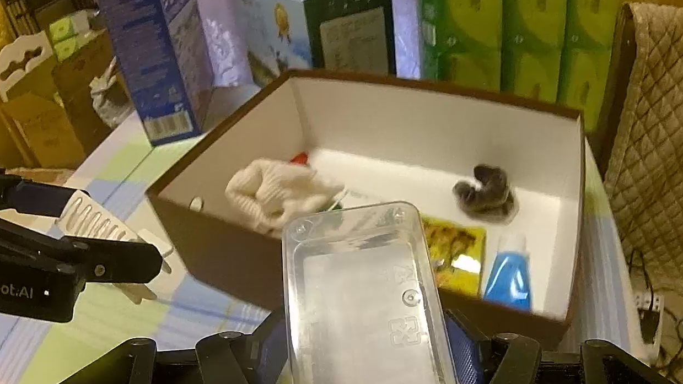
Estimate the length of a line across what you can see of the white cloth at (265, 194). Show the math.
True size ≈ 8.6 cm
Opposite edges: (235, 208), (316, 172)
Size in the image = √((316 - 235)² + (208 - 172)²) = 89 px
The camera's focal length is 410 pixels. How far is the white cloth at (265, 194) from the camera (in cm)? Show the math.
Distance from the camera = focal length × true size / size in the image = 410 × 8.6 / 89 = 39.6 cm
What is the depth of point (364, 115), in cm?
47.0
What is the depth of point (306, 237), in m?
0.14
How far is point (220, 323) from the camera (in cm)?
36.0
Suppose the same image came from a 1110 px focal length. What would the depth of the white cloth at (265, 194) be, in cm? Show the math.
Distance from the camera = focal length × true size / size in the image = 1110 × 8.6 / 89 = 107.3 cm
